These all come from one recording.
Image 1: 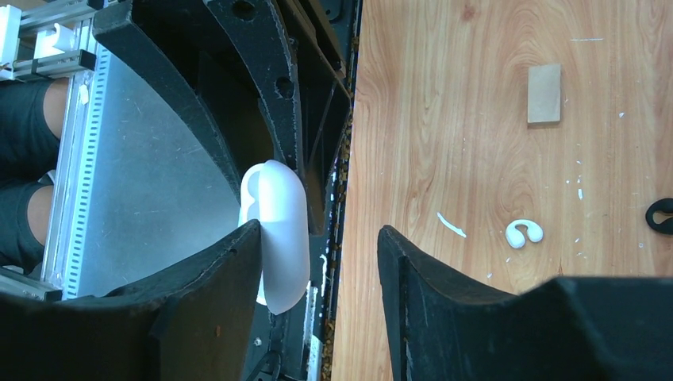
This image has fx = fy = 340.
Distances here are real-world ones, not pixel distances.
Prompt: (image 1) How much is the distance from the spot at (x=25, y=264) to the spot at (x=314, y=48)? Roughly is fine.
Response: Approx. 86 centimeters.

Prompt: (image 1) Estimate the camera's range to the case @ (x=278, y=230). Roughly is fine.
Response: Approx. 14 centimeters.

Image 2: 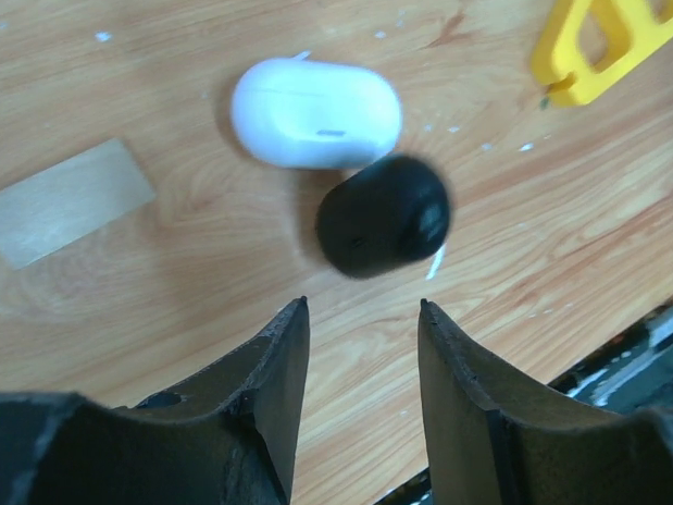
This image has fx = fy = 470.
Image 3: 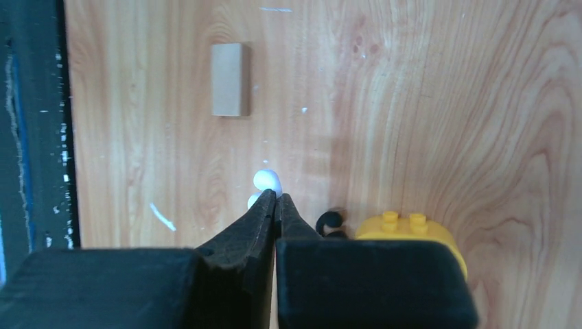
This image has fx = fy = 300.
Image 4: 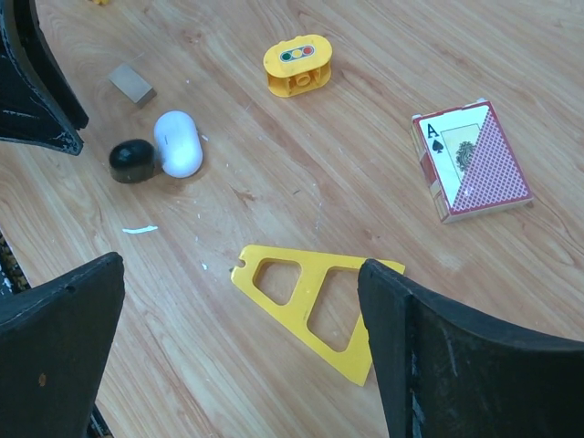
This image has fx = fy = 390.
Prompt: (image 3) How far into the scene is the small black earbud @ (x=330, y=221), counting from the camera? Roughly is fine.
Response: Approx. 20 centimeters.

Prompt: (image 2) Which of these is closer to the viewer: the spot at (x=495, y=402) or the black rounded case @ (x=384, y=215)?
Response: The spot at (x=495, y=402).

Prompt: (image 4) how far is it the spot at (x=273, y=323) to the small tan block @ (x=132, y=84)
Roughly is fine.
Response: Approx. 27 centimeters.

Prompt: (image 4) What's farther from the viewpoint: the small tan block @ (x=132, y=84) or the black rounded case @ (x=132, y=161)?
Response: The small tan block.

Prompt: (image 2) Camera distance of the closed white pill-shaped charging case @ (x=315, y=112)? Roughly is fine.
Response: Approx. 17 centimeters.

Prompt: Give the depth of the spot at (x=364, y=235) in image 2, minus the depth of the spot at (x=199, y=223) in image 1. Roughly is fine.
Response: -30 centimeters.

